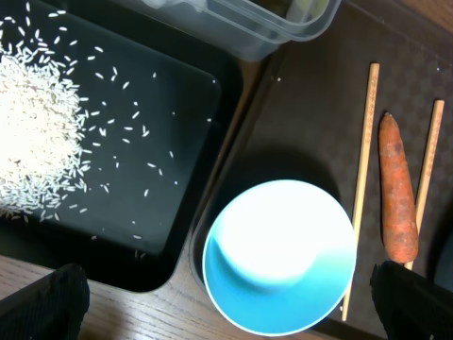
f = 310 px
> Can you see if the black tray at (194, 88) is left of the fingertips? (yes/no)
Yes
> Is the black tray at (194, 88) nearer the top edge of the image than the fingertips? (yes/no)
Yes
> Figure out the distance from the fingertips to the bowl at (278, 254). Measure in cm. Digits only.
17.5
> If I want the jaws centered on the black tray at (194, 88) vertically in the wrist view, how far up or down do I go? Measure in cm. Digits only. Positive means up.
2.2
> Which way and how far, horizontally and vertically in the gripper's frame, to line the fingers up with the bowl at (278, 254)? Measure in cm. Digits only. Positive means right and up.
(4.4, -10.6)
